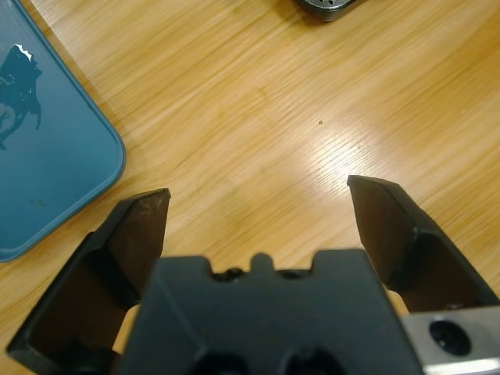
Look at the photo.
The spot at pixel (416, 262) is 14 cm above the table.
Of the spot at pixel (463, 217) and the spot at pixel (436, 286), the spot at pixel (463, 217) is lower.
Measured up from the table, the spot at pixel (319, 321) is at 18 cm.
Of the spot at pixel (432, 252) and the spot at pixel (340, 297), the spot at pixel (432, 252) is lower.
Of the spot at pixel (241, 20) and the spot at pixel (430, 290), the spot at pixel (430, 290) is higher.
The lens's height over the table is 22 cm.
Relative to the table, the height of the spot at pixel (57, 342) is 16 cm.
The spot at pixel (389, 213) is 13 cm above the table.
